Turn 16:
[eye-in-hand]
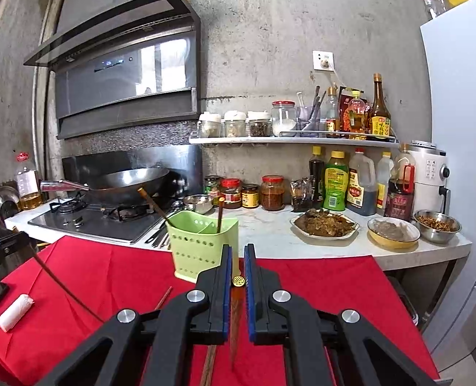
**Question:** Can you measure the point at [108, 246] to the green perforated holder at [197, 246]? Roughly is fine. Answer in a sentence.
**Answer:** My estimate is 361 millimeters.

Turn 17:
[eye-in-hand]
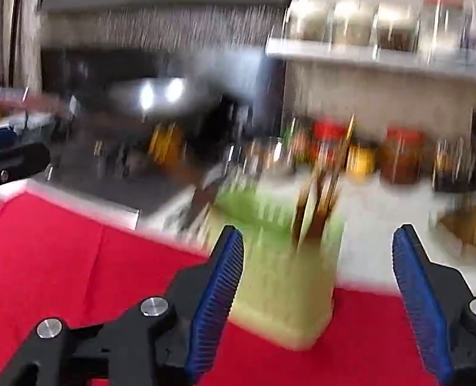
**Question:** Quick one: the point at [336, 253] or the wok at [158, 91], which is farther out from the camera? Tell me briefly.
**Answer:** Looks like the wok at [158, 91].

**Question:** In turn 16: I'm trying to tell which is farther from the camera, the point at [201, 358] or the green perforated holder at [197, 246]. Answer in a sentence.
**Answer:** The green perforated holder at [197, 246] is farther.

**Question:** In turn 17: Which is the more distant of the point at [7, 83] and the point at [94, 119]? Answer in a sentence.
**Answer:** The point at [7, 83], it's more distant.

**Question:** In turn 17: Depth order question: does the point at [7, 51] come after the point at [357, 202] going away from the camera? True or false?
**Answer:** true

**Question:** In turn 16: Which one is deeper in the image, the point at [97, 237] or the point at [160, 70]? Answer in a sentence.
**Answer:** The point at [160, 70] is the more distant one.

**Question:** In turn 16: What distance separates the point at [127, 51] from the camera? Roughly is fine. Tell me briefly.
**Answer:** Approximately 784 millimeters.

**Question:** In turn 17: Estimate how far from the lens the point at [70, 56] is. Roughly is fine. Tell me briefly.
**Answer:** Around 1108 millimeters.

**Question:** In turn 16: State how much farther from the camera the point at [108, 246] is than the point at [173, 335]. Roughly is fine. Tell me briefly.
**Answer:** Roughly 535 millimeters.

